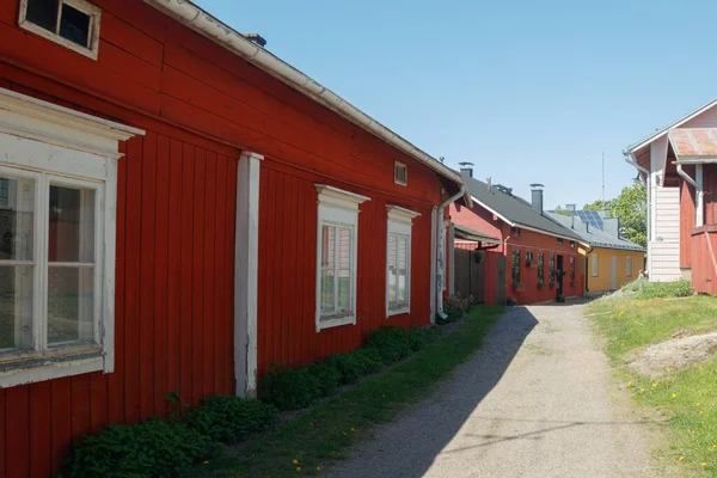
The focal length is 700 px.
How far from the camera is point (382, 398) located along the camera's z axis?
7.52 meters

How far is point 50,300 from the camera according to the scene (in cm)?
455

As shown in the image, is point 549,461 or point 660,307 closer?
point 549,461

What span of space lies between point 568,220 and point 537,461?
134 ft

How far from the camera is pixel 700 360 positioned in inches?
311

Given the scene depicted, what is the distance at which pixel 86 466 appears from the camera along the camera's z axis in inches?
177

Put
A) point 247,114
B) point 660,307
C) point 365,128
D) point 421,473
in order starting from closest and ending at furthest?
point 421,473
point 247,114
point 365,128
point 660,307

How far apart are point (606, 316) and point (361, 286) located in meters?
7.21

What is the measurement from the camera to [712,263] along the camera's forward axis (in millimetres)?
12914

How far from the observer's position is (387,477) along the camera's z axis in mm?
4973

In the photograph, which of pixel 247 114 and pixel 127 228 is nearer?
pixel 127 228

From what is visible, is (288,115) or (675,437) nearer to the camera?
(675,437)

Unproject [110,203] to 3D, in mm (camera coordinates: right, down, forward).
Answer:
(-1759, -250, 4973)

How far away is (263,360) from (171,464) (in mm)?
2495

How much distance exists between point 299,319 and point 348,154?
2.61 meters

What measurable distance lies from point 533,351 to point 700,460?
6157 mm

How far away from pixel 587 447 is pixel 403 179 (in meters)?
7.09

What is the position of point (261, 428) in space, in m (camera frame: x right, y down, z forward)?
(-0.86, 1.67, 6.18)

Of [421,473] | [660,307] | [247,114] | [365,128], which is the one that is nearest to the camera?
[421,473]

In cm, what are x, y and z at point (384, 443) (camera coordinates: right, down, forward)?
(22, 172, 589)

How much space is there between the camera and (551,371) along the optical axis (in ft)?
31.0

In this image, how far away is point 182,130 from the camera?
5953 mm

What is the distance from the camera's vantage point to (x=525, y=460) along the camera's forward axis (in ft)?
17.5
